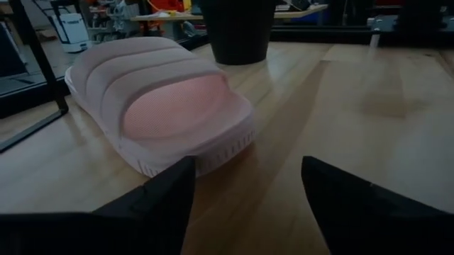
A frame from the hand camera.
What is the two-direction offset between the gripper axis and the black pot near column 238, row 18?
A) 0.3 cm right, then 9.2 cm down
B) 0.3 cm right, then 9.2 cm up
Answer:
B) 0.3 cm right, then 9.2 cm up
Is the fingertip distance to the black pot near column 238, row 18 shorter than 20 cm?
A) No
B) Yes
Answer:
A) No
